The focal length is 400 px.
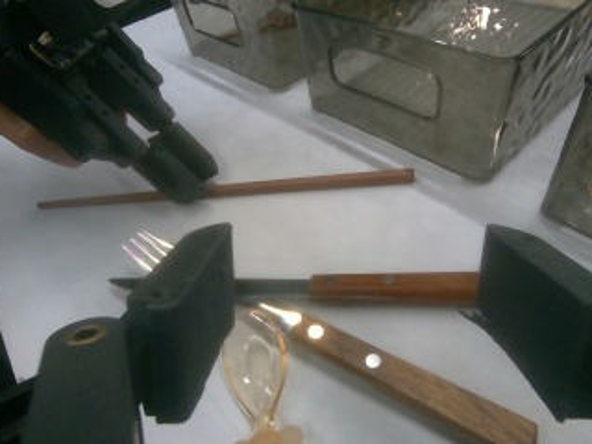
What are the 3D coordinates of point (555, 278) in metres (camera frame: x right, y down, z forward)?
(0.050, 0.011, 0.074)

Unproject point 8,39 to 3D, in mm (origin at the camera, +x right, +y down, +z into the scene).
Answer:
(-121, -77, 176)

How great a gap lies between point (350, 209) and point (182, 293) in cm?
17.5

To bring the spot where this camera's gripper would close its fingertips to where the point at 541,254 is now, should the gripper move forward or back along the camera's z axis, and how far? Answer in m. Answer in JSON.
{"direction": "back", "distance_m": 0.029}

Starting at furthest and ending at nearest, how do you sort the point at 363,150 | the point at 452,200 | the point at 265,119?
the point at 265,119 > the point at 363,150 > the point at 452,200

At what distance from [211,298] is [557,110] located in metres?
0.268

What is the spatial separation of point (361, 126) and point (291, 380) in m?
0.176

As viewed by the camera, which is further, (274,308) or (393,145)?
(393,145)

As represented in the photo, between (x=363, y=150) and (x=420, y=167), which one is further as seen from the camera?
(x=363, y=150)

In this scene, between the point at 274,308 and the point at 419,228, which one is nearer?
the point at 274,308

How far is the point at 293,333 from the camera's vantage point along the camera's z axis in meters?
0.174

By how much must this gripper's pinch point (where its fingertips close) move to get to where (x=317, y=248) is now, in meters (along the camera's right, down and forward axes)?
(-0.004, 0.006, 0.107)

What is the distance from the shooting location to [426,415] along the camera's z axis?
15.4cm

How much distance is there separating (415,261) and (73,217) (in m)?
0.220

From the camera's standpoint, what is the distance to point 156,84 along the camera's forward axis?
0.250m

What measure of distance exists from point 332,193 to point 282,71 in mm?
136

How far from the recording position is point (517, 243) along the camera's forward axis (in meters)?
0.088

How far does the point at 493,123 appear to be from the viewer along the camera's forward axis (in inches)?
7.76

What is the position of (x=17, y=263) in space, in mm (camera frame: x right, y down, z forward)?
(-168, 25, 251)

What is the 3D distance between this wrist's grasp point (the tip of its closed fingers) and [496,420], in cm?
8.8

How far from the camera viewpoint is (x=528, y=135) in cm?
23.5

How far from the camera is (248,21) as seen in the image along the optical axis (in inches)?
11.93

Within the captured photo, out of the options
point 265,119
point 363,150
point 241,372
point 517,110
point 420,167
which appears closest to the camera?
point 241,372

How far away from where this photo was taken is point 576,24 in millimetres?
199

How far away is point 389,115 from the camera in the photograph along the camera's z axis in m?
0.248

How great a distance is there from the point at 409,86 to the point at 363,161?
3.73 inches

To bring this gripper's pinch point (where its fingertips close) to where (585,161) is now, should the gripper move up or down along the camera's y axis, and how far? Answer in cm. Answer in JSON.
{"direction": "up", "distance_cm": 3.5}
